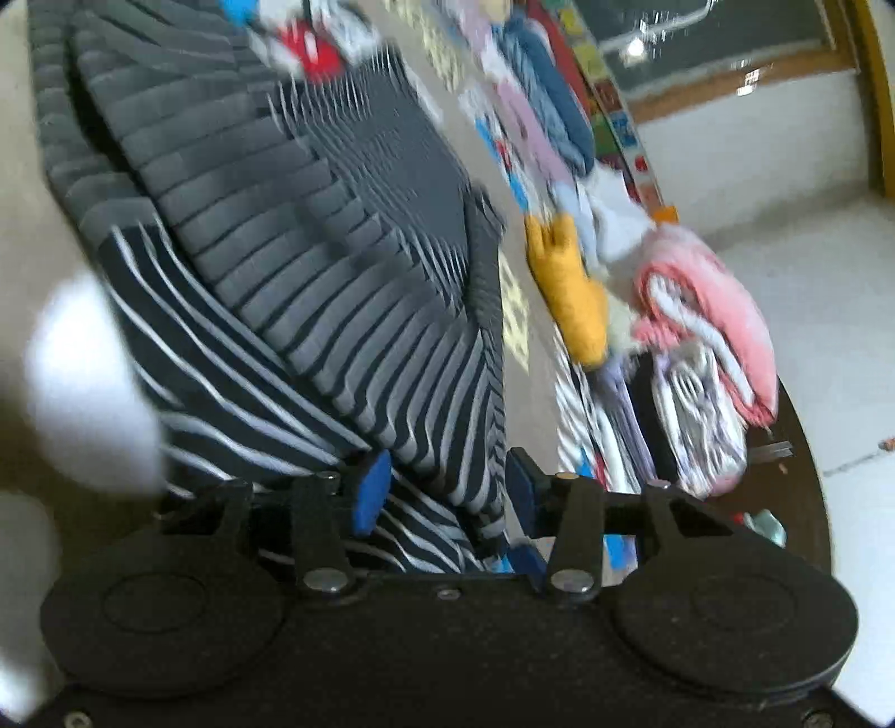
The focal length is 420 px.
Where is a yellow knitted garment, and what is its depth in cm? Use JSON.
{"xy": [576, 299], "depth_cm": 53.5}
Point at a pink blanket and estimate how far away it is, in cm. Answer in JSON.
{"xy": [691, 297], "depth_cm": 93.3}
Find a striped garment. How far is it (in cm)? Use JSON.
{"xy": [309, 312], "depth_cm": 15.2}
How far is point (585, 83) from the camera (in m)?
1.34
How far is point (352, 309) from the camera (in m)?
0.17
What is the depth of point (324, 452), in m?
0.15
